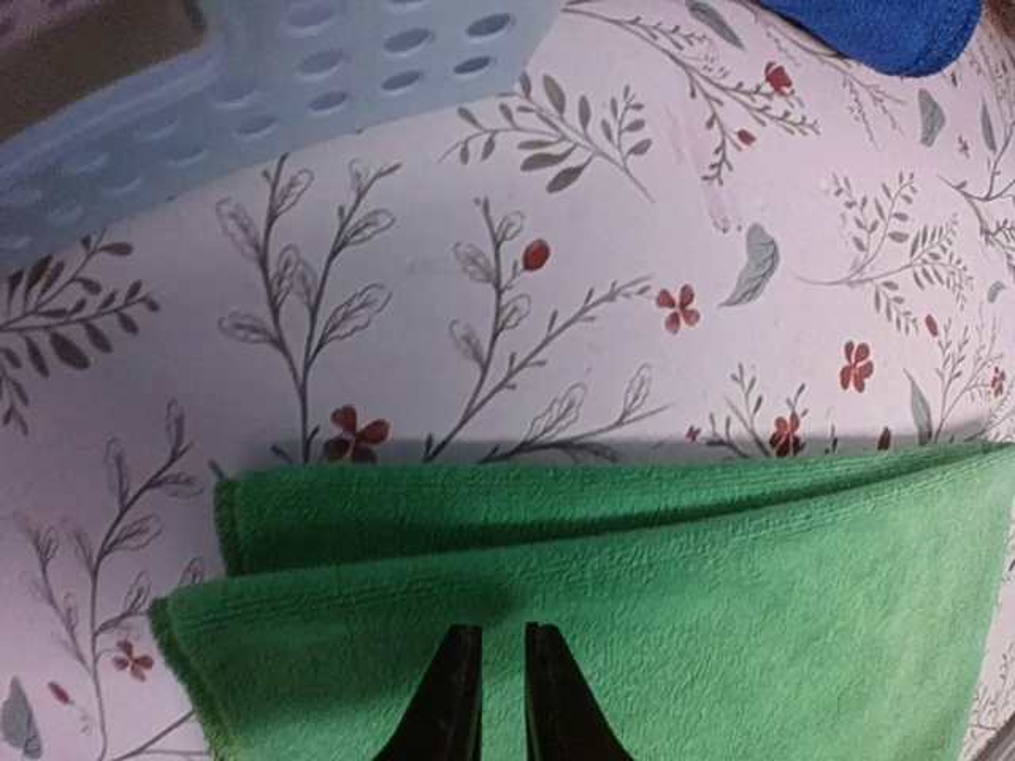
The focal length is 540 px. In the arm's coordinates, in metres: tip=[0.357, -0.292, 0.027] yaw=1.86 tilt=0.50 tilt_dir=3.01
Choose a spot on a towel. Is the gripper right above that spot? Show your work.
Towel: pixel (790, 609)
Spot straight below the gripper: (491, 620)
Gap right in the image ≈ 0.082 m
Gap up in the image ≈ -0.013 m (measured parallel to the ground, though from here the point appears above the landing spot)
Image right, in the arm's axes = (cos(yaw), sin(yaw)) = (cos(1.86), sin(1.86)) = (-0.285, 0.958)
Image up, in the arm's axes = (-sin(yaw), cos(yaw)) = (-0.958, -0.285)
Move = gap right × image right + gap up × image up = 0.082 × (-0.285, 0.958) + (-0.013) × (-0.958, -0.285) = (-0.011, 0.082) m
Target = tip + move = (0.357, -0.292) + (-0.011, 0.082) = (0.346, -0.210) m
Distance to move = √((-0.011)² + 0.082²) = 0.083 m
Lined up (within 0.02 m)? 0.083 ≥ 0.02, so no
